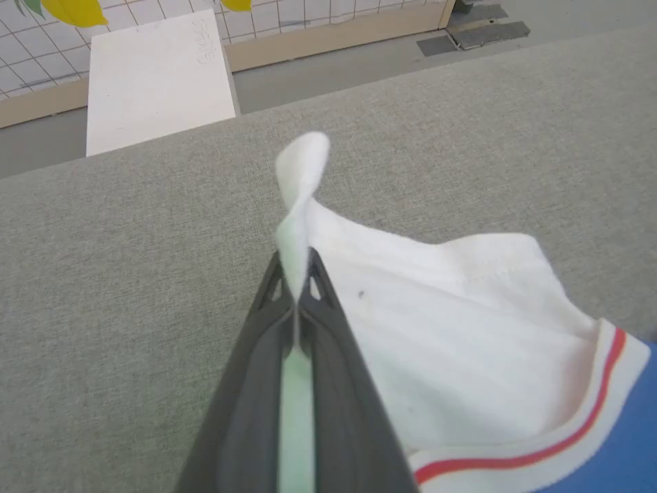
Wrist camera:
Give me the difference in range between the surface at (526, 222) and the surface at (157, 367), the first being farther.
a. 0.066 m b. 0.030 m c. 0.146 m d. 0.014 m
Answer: b.
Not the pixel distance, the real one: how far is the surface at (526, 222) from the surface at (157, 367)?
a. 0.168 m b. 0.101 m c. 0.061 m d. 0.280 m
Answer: a.
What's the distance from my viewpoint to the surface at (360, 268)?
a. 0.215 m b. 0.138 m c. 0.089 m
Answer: b.
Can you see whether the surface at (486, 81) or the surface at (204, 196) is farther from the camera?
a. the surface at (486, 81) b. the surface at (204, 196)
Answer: a.
